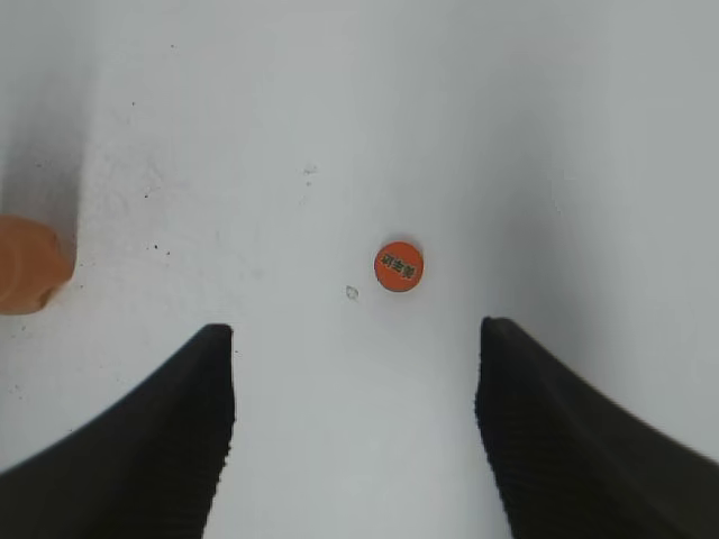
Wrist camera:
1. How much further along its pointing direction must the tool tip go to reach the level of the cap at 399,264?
18.2 cm from the fingertips.
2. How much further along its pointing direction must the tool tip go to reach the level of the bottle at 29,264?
19.6 cm from the fingertips.
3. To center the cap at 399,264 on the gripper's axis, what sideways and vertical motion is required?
Aligning the claw with the cap at 399,264 in the gripper's own frame takes 2.8 cm to the right and 6.5 cm down.
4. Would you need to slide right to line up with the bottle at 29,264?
No.
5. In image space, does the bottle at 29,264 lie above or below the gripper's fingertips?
The bottle at 29,264 appears above the gripper's fingertips in the 2D image.
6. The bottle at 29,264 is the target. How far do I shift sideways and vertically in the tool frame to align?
You'd move 18.7 cm to the left and 6.9 cm down.
